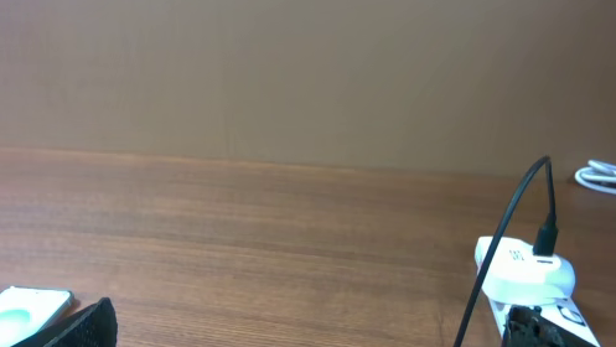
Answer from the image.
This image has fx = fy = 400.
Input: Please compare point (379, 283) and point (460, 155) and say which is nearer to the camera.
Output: point (379, 283)
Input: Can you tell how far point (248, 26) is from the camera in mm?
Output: about 573 millimetres
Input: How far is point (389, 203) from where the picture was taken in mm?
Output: about 537 millimetres
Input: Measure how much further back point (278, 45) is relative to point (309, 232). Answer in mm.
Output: about 108 millimetres
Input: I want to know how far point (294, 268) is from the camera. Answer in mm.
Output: about 411 millimetres
